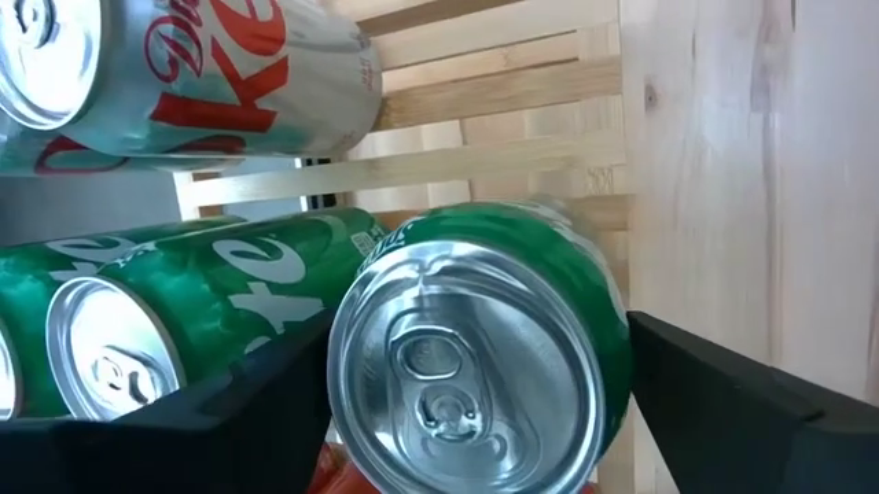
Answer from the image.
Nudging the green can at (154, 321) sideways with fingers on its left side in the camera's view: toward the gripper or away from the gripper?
Toward the gripper
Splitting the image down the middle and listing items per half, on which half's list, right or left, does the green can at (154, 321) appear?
Left
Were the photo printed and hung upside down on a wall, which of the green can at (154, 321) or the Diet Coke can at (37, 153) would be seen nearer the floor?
The Diet Coke can
